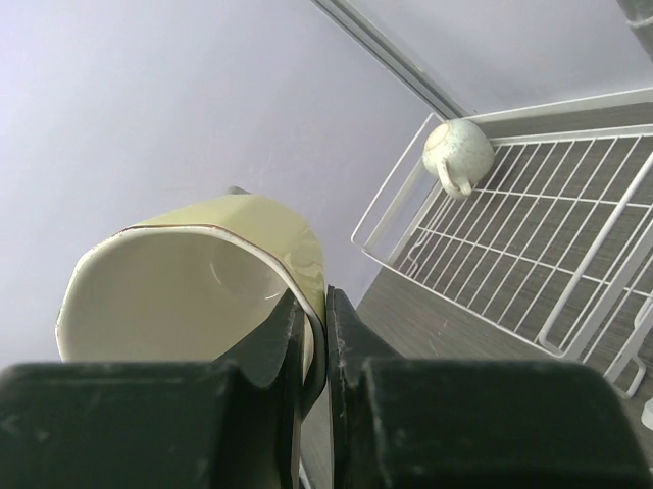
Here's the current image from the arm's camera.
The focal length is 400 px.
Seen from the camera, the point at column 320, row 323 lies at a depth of 12 cm.
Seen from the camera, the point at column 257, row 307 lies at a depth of 19 cm.
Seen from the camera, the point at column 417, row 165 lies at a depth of 73 cm.
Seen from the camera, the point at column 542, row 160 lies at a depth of 58 cm.
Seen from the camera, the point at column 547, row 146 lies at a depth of 59 cm.
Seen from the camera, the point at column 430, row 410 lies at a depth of 3 cm.
